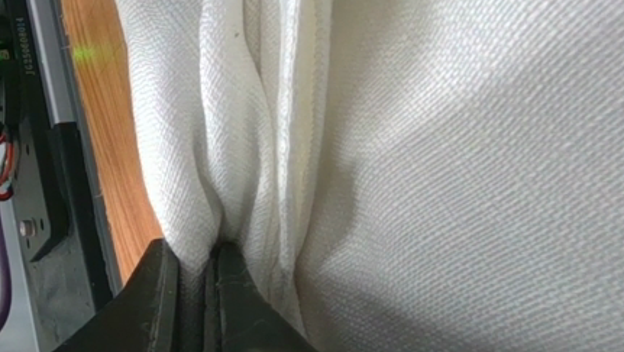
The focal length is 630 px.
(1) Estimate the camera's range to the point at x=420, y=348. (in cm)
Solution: 11.3 cm
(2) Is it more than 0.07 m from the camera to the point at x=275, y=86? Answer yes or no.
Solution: yes
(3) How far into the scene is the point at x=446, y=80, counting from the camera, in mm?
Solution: 102 mm
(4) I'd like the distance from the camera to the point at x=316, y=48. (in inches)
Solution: 4.7 in
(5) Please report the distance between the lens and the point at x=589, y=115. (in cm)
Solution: 8.7 cm
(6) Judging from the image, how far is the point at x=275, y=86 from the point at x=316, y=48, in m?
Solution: 0.011 m
